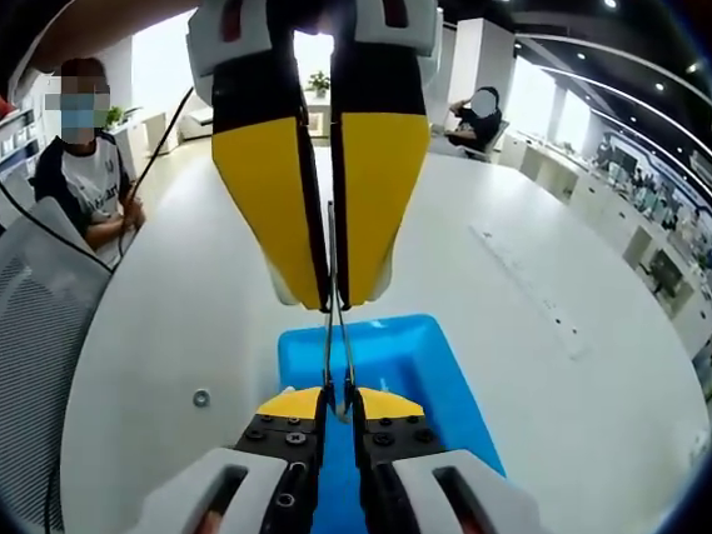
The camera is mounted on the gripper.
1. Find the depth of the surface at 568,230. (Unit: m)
I'd estimate 0.532 m.
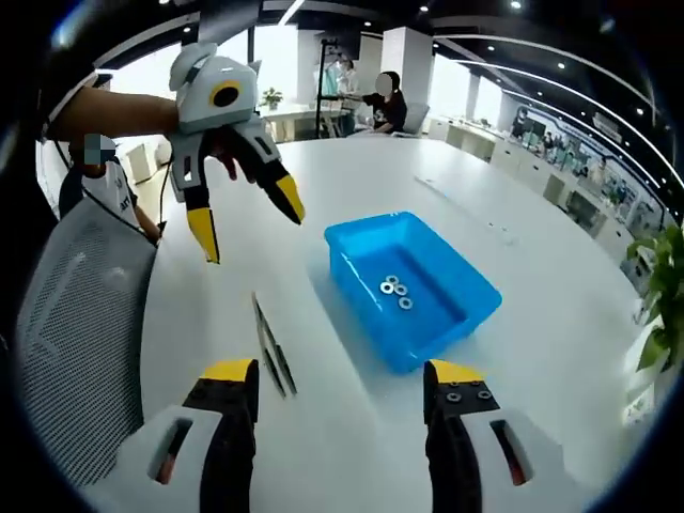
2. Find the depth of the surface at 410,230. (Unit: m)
I'd estimate 0.282 m.
